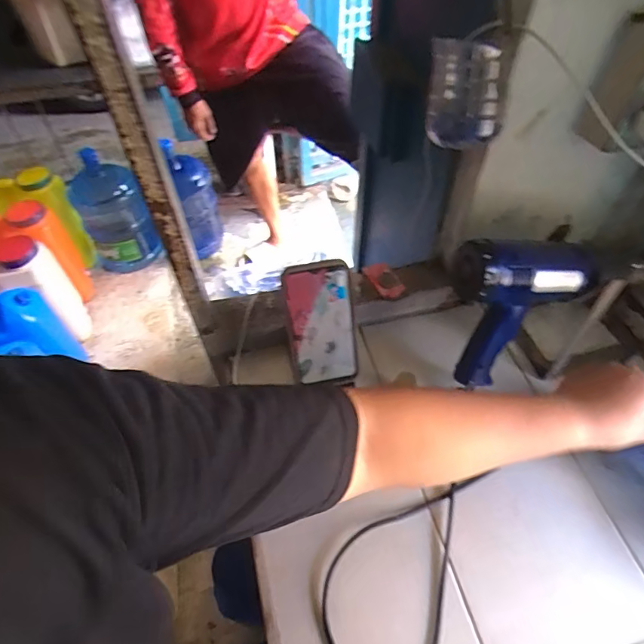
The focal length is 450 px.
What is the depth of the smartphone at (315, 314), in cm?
52.3
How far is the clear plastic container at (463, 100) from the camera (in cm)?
45.2
